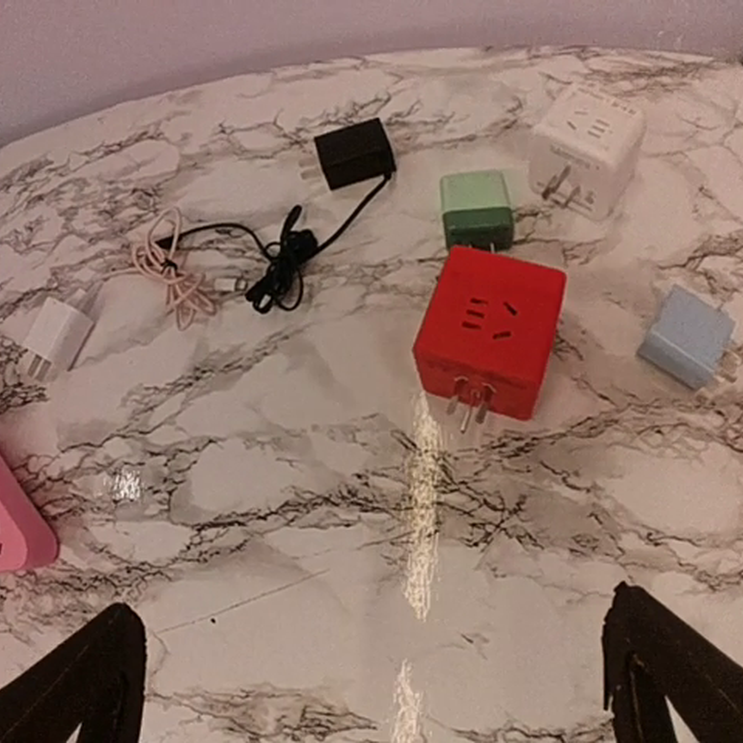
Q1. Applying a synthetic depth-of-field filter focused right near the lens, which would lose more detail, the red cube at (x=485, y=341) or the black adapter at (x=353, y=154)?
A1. the black adapter

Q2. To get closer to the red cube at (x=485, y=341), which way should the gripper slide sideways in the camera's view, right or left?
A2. right

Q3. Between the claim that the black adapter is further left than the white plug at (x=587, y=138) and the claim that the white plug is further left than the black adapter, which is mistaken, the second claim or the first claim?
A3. the second claim

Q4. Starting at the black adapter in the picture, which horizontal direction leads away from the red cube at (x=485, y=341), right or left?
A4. left

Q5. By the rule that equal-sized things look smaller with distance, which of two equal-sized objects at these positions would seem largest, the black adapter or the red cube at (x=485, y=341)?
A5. the red cube

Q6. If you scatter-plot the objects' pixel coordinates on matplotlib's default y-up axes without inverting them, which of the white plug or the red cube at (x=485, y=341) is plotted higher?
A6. the red cube

